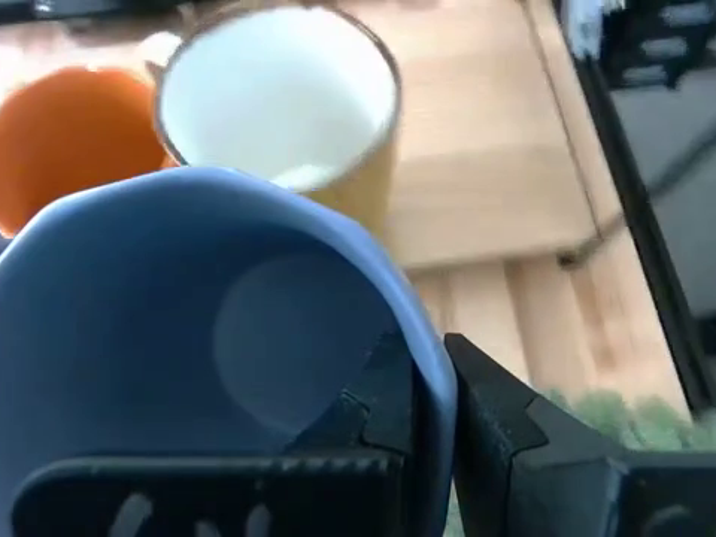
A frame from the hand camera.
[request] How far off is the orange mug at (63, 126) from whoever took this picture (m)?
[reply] 0.232 m
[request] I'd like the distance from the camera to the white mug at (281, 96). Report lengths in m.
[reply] 0.182 m
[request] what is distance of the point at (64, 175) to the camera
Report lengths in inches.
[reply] 9.6 in
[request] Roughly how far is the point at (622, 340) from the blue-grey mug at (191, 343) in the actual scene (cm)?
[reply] 27.5 cm
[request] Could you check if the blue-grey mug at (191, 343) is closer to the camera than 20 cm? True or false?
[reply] true
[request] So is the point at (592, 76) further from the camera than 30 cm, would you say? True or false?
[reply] true
